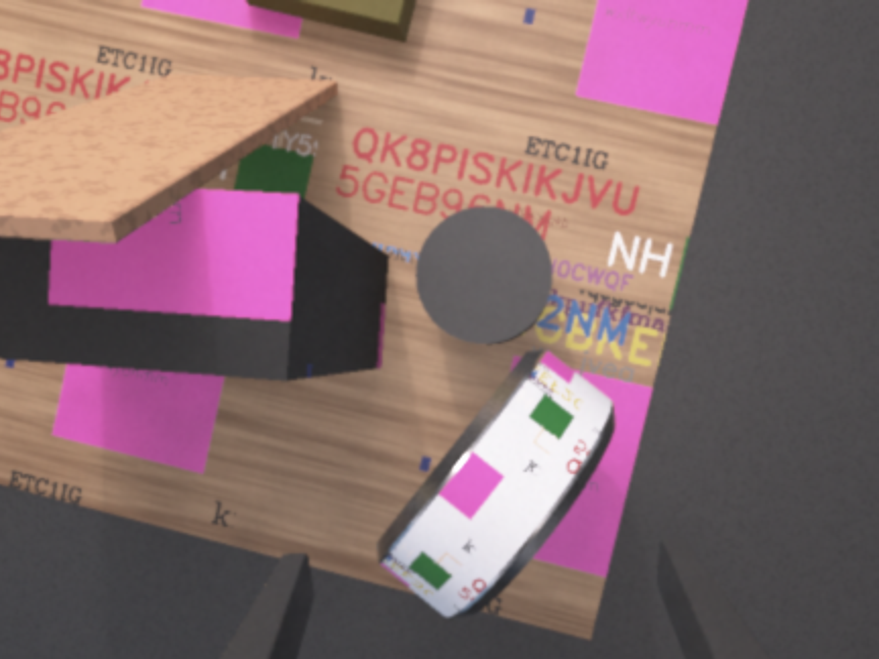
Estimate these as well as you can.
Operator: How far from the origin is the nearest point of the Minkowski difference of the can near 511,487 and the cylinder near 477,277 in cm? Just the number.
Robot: 0.7
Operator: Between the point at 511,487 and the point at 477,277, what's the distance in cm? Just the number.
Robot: 7.9
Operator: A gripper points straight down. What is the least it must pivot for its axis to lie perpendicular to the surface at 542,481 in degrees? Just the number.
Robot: 21
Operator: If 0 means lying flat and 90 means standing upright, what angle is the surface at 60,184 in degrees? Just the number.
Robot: 60
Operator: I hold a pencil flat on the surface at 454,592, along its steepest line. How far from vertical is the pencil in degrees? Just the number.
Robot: 52
